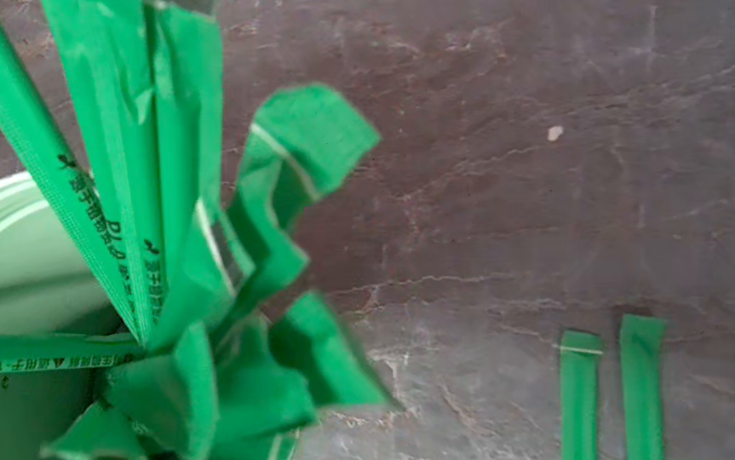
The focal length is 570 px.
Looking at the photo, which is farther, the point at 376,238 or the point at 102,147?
the point at 376,238

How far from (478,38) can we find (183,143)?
0.248 meters

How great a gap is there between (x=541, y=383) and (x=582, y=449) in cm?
2.7

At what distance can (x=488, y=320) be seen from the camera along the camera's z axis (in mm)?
284

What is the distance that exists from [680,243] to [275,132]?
0.259 meters

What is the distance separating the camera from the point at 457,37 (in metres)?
0.323

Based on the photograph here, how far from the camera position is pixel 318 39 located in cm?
32.2

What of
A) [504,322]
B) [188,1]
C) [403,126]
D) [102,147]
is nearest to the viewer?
[188,1]

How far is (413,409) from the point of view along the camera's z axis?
27.2 centimetres

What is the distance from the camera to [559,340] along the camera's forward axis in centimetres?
28.3

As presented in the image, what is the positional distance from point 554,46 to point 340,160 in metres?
0.271

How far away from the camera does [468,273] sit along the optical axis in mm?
290

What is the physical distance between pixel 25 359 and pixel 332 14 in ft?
0.822

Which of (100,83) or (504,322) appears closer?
(100,83)

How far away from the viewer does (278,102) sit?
7.6 centimetres

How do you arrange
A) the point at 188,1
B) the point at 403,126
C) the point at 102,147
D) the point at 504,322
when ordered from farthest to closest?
the point at 403,126 > the point at 504,322 > the point at 102,147 > the point at 188,1

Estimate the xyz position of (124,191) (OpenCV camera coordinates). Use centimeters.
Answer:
(-5.0, -0.8, 11.3)

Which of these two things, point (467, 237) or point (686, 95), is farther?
point (686, 95)

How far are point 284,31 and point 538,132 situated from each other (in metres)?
0.135

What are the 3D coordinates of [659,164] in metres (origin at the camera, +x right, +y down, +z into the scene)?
(0.118, -0.025, 0.306)

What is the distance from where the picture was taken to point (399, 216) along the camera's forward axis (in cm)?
29.7

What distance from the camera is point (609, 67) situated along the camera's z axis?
319mm

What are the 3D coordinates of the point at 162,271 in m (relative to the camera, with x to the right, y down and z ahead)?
(-0.047, 0.009, 0.126)
